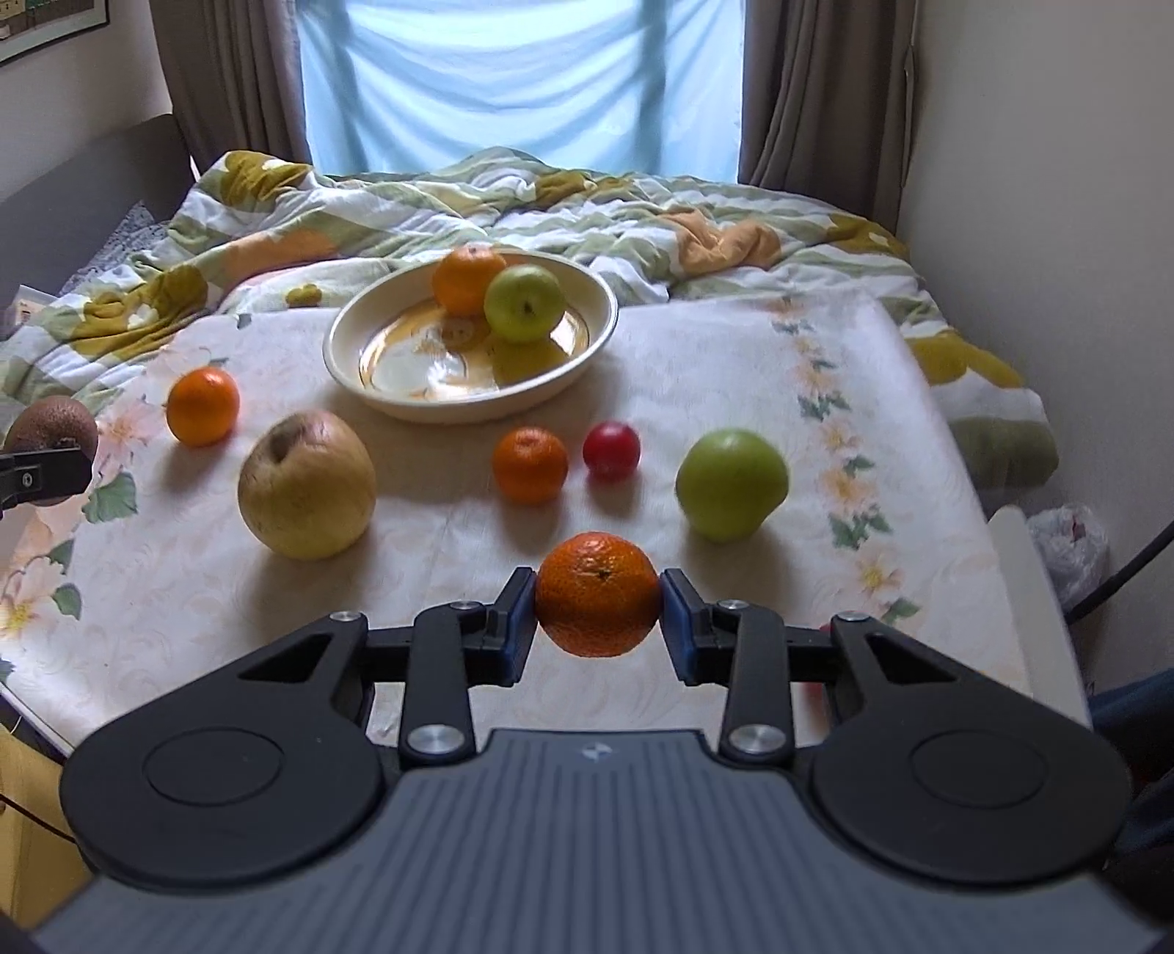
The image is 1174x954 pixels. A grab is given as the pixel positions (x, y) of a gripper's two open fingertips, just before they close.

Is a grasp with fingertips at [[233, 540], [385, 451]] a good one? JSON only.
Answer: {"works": true}

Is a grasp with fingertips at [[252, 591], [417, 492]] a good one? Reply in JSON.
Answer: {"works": false, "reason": "slips"}

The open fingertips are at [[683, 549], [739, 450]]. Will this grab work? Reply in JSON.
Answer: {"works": true}

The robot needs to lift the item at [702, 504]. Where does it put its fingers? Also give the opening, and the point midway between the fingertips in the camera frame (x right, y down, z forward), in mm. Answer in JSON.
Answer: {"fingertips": [[671, 466], [789, 536]], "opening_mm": 68, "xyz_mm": [64, 24, 254]}

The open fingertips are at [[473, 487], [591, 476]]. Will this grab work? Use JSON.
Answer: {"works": true}

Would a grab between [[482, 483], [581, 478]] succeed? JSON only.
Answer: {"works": true}

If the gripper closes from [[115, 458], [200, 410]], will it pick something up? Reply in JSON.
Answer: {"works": false, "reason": "finger_hits_object"}

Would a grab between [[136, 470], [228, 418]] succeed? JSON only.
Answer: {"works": false, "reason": "finger_hits_object"}

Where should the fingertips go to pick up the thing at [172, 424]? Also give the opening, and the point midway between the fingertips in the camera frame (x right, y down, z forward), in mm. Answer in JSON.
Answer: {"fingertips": [[177, 454], [244, 384]], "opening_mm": 74, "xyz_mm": [-260, -22, 306]}

